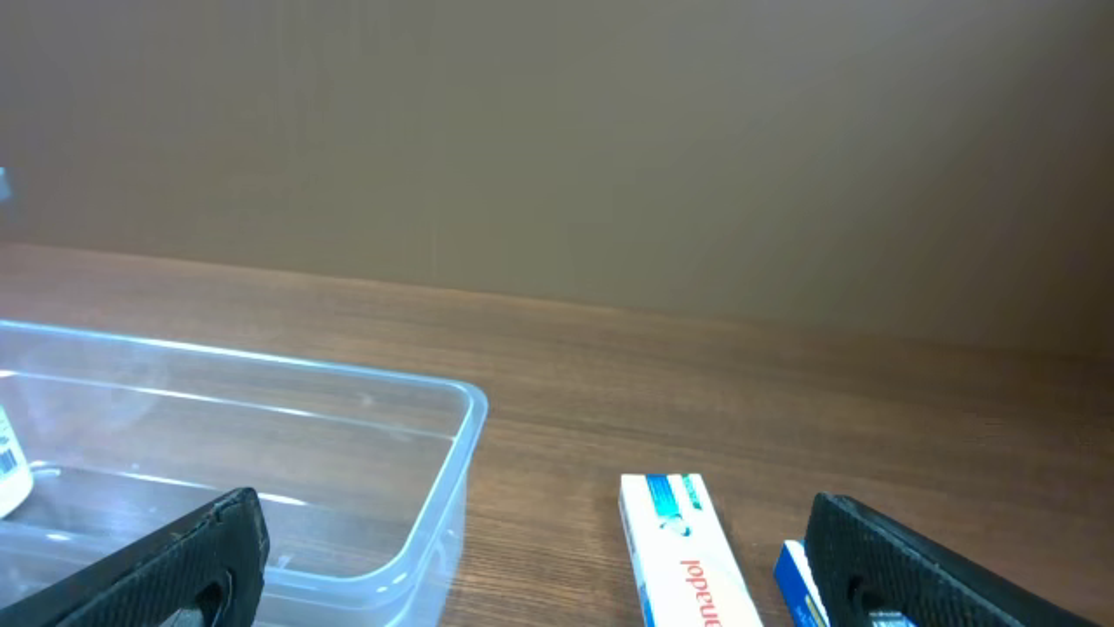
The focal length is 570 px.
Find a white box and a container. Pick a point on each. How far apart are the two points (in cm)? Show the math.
White box: pixel (690, 582), depth ≈ 28.5 cm
Container: pixel (157, 420), depth ≈ 32.6 cm
Offset across the image ≈ 30.9 cm
Depth offset = 32.6 - 28.5 = 4.1 cm
Distance = √(offset across the image² + depth offset²) = √(30.9² + 4.1²) = 31.2 cm
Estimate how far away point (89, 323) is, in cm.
53.2
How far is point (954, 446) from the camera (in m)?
0.44
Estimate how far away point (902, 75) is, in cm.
50.1
